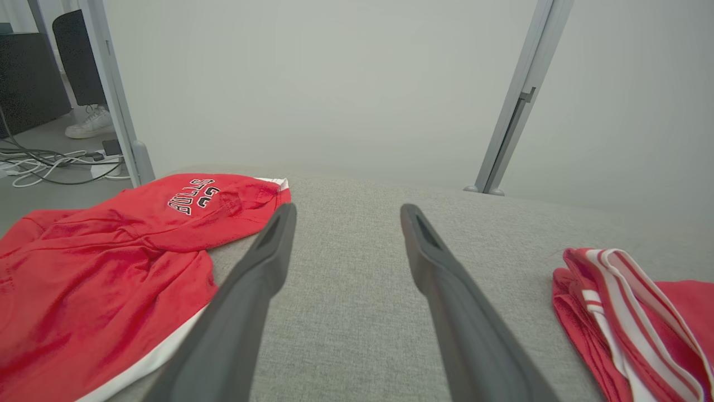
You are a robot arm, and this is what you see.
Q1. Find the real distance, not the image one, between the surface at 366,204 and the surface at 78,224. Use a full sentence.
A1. The Euclidean distance from the surface at 366,204 to the surface at 78,224 measures 11.3 inches.

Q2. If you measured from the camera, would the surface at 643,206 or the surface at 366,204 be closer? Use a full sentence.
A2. Measured from the camera, the closer of the surface at 643,206 and the surface at 366,204 is the surface at 366,204.

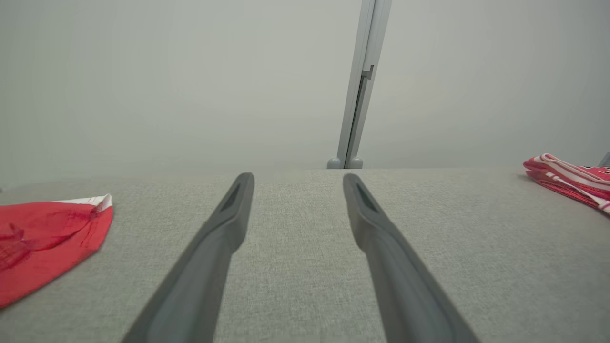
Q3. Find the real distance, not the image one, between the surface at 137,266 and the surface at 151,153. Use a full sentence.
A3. The Euclidean distance from the surface at 137,266 to the surface at 151,153 measures 19.7 inches.

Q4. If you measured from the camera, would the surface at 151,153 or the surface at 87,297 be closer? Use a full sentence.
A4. Measured from the camera, the closer of the surface at 151,153 and the surface at 87,297 is the surface at 87,297.

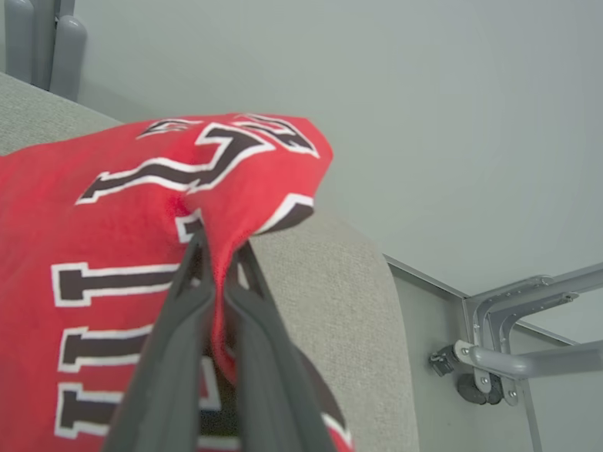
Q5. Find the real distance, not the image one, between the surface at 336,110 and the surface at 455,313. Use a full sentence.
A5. The Euclidean distance from the surface at 336,110 to the surface at 455,313 measures 21.7 inches.

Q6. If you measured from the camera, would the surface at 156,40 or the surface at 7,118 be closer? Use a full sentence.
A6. Measured from the camera, the closer of the surface at 156,40 and the surface at 7,118 is the surface at 7,118.

